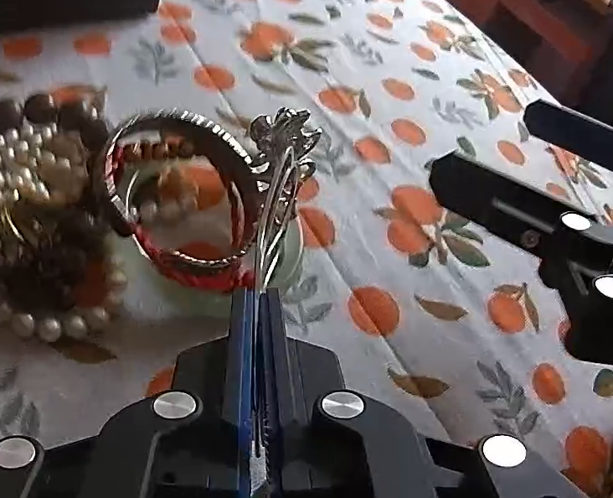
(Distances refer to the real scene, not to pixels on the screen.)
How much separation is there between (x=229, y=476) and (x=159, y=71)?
21.2cm

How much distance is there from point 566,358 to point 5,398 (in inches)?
8.68

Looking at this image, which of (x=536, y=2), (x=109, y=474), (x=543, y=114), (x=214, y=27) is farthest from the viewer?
(x=536, y=2)

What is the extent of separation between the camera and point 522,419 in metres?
0.184

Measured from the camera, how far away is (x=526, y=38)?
1.424m

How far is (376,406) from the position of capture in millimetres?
82

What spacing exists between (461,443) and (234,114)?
0.563ft

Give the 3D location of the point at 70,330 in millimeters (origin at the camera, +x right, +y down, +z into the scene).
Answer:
(-71, 27, 145)

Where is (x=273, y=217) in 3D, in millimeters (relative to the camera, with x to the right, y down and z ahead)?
(-10, -9, 156)

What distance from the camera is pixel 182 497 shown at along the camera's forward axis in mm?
69

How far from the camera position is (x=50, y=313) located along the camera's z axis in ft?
0.473

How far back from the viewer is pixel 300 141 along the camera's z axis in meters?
0.159

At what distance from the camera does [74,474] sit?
7.0cm

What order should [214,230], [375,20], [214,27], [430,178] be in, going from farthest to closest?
[375,20], [214,27], [214,230], [430,178]

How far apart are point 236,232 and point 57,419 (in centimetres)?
8.9

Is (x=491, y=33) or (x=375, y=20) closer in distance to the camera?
(x=375, y=20)

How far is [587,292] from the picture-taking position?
107 mm

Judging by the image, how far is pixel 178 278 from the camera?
15.4 centimetres

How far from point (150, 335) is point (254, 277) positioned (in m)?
0.039

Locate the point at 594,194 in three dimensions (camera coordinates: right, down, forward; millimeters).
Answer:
(195, -30, 309)

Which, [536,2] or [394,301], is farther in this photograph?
[536,2]

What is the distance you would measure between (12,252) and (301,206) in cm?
11.5

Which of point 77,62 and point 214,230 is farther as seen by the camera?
point 77,62
